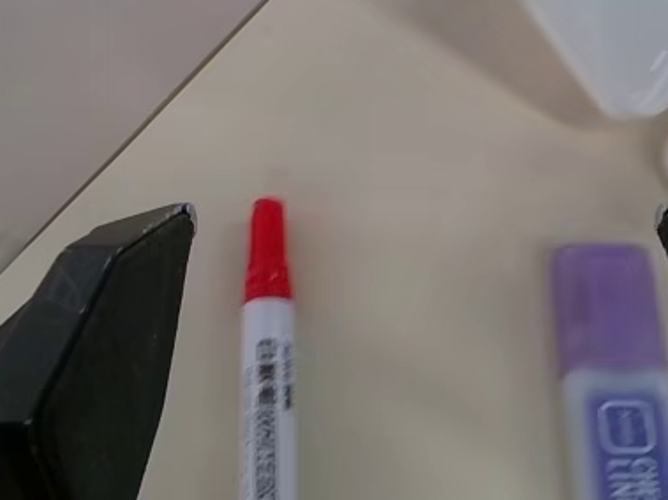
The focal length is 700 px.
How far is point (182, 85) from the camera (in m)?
0.237
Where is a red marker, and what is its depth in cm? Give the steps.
Pixel: (267, 411)
Endpoints: (244, 391), (293, 391)
Apparent span = 293 - 244 = 49 px
Actual span ≈ 1.2 cm
Distance from the camera = focal length · actual span / apparent span = 700 · 1.2 / 49 = 17.1 cm
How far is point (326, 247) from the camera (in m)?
0.202
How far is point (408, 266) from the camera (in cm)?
19.7
